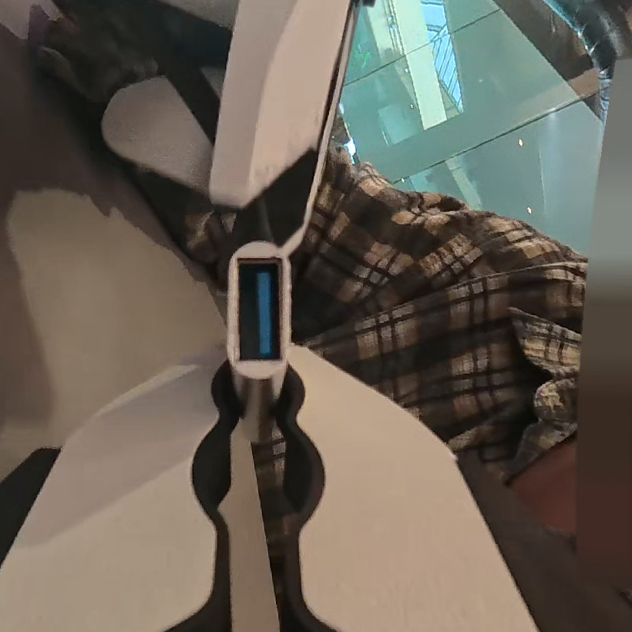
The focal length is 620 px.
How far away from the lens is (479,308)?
17.20 inches

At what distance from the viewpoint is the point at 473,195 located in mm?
3492

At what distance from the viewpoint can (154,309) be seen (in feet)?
1.10

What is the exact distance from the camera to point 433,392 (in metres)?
0.42

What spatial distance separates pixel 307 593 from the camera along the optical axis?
0.07 metres

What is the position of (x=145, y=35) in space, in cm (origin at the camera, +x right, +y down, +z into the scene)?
(-4.2, -6.6, 16.0)

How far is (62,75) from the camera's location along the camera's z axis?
0.32m

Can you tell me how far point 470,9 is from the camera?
3911 mm

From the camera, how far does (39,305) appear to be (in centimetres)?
22.3

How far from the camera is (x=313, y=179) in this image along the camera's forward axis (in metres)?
0.15
